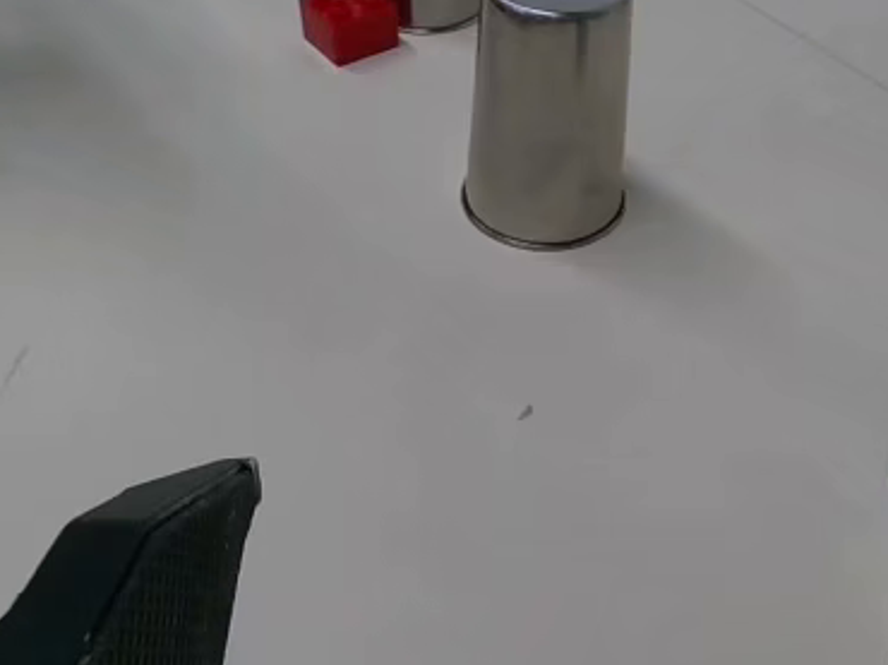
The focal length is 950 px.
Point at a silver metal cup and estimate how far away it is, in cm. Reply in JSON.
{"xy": [553, 58], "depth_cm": 27.7}
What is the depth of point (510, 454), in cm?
26.1
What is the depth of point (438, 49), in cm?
40.0
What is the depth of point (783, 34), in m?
0.418
